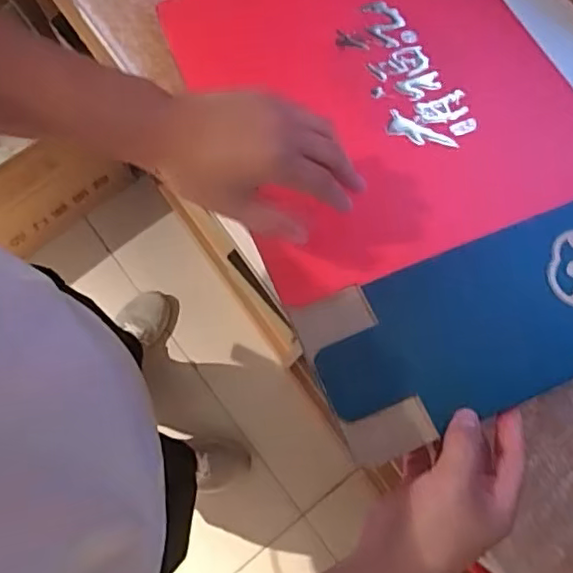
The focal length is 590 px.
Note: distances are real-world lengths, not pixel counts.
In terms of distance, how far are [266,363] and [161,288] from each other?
0.288 meters

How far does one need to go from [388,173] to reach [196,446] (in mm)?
957

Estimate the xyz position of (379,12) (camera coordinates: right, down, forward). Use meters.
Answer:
(0.086, -0.259, 0.540)

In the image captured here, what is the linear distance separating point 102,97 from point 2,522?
0.225m

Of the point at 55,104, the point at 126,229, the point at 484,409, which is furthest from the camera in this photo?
the point at 126,229

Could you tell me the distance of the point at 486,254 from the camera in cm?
44.7

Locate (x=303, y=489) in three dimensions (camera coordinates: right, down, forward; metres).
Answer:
(0.031, 0.404, 1.249)

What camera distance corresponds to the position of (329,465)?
125.8 centimetres

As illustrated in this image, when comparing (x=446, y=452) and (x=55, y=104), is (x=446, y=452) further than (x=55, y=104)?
Yes

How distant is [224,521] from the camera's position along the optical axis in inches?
48.55

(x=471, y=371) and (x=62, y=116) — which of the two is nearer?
(x=62, y=116)

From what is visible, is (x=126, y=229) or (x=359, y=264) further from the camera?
(x=126, y=229)

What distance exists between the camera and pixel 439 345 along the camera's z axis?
0.427 m

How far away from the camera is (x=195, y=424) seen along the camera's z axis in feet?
4.268

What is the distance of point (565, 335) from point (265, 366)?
926 millimetres

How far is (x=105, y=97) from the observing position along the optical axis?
33.8 centimetres

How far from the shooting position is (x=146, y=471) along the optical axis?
410 millimetres

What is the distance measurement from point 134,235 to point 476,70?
97.1cm

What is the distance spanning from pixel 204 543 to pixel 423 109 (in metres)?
0.997

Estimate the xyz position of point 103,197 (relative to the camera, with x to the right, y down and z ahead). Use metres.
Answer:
(-0.407, -0.203, 1.289)

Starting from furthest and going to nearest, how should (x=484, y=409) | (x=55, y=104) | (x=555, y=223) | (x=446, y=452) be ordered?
(x=555, y=223), (x=484, y=409), (x=446, y=452), (x=55, y=104)

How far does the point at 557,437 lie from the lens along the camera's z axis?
50.5 centimetres

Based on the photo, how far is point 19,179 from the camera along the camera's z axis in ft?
3.343
